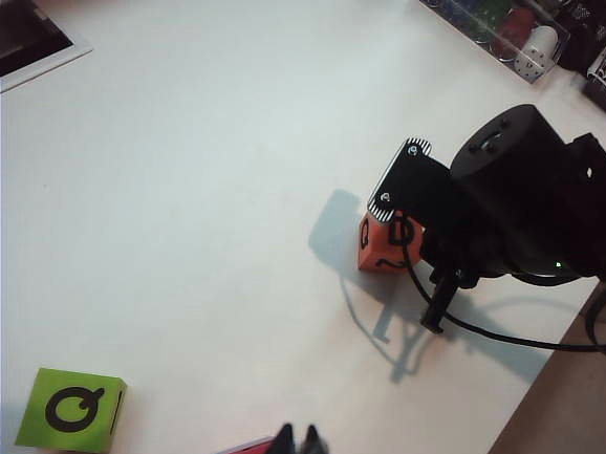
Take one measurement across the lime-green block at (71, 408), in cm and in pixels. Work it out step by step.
Physical size ≈ 4.9 cm
Edges: (66, 449), (76, 373)
Size in the image = sqrt((76 - 66)^2 + (449 - 373)^2) = 77 px
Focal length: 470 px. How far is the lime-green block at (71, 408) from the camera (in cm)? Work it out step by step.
Distance from the camera = focal length * physical size / size in the image = 470 * 4.9 / 77 = 29.9 cm
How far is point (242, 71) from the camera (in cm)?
51.9
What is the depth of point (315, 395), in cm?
42.3
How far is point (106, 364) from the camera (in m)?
0.381
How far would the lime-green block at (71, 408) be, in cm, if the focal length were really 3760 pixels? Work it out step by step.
Distance from the camera = focal length * physical size / size in the image = 3760 * 4.9 / 77 = 239.3 cm
